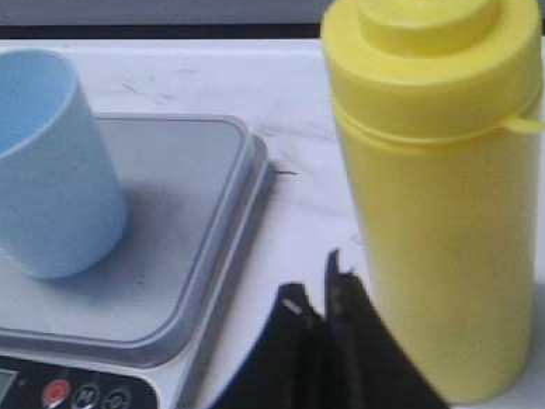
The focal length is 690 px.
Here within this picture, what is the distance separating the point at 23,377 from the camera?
31.3 cm

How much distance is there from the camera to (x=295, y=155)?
0.404 meters

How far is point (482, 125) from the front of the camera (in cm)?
17.5

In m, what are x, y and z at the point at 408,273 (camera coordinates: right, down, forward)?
(0.042, 0.021, 0.216)

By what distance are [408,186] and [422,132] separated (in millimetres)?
19

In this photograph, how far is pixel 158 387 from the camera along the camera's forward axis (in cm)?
29.7

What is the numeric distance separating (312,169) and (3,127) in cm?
16.4

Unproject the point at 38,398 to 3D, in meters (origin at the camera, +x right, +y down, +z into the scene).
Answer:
(-0.097, 0.080, 0.304)

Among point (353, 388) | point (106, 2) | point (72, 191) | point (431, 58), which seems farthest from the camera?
point (106, 2)

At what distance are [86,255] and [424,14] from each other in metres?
0.202

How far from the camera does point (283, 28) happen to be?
494 mm

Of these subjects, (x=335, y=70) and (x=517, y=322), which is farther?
(x=517, y=322)

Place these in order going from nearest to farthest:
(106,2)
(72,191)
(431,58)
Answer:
(431,58), (72,191), (106,2)

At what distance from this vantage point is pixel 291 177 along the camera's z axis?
15.44 inches

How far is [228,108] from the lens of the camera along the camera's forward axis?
17.61 inches

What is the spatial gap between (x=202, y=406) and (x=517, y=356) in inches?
5.22

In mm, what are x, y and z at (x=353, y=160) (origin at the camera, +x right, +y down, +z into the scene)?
(23, -12, 193)

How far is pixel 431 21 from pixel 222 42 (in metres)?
0.351

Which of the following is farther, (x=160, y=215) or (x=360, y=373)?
(x=160, y=215)

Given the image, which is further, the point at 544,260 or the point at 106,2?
the point at 106,2

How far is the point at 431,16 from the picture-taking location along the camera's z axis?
0.168 m

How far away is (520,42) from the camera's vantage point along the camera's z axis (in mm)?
169

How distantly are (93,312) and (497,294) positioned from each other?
17.2cm
